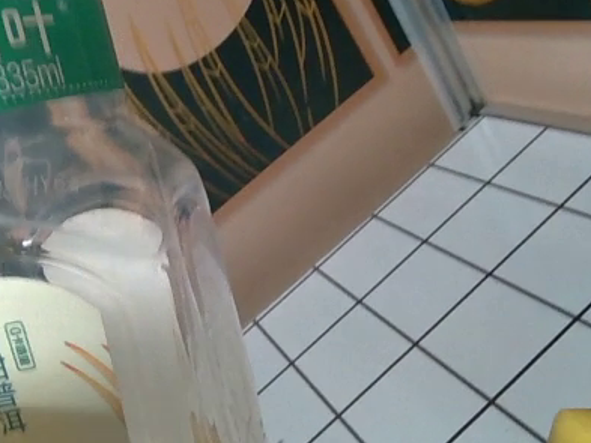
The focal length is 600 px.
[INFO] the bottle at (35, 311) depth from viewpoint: 9 centimeters
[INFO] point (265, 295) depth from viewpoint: 75 centimeters
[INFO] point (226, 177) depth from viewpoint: 75 centimeters
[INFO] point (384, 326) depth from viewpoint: 61 centimeters
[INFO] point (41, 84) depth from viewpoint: 9 centimeters
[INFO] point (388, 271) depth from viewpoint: 67 centimeters
